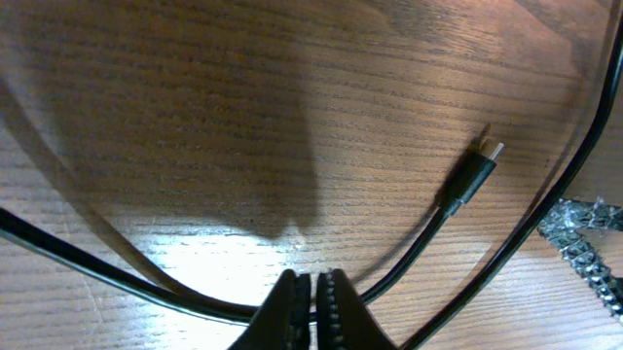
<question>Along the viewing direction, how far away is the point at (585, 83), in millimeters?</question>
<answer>127 mm</answer>
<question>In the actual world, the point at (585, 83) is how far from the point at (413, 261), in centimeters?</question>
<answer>10.1 cm</answer>
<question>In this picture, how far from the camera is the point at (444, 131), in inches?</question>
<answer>4.4 in</answer>
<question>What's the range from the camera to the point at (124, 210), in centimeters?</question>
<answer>8.6 cm</answer>
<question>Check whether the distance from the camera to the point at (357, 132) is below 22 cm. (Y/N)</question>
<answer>Y</answer>
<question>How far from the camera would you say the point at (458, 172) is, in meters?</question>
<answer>0.122 m</answer>
